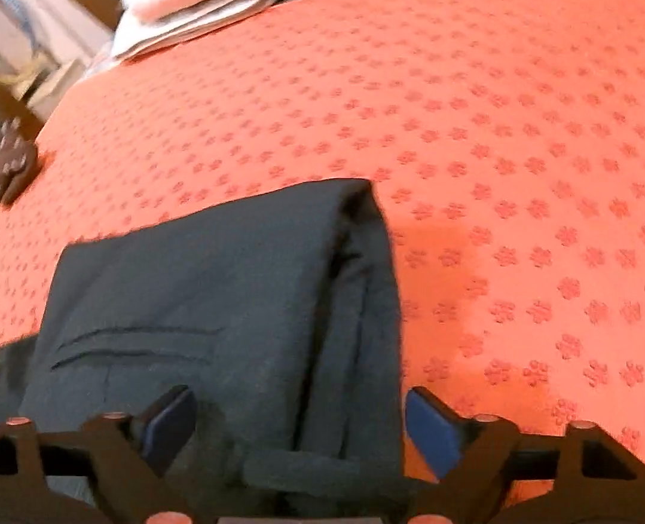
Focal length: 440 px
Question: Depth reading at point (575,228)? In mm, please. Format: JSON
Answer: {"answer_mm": 197}

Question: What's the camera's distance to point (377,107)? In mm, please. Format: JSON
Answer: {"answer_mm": 293}

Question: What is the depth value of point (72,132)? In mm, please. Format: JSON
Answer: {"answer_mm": 501}

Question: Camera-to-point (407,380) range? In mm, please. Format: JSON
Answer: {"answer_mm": 194}

